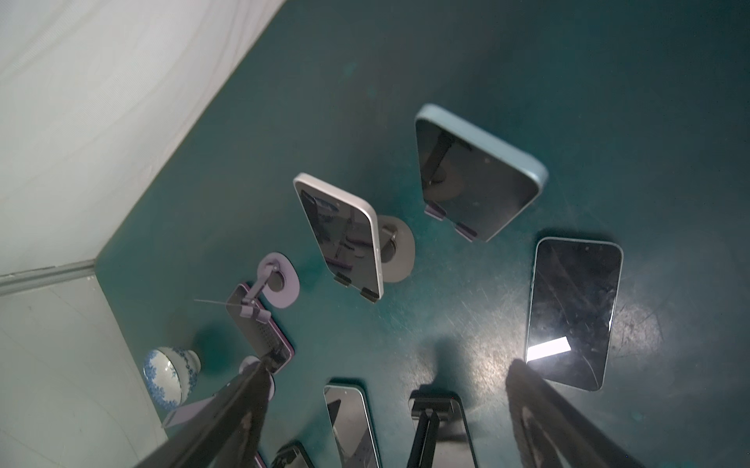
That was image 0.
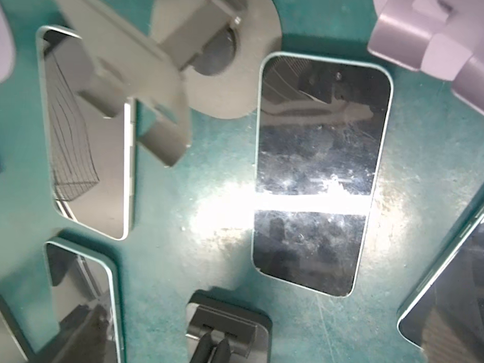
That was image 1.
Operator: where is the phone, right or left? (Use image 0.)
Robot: Right
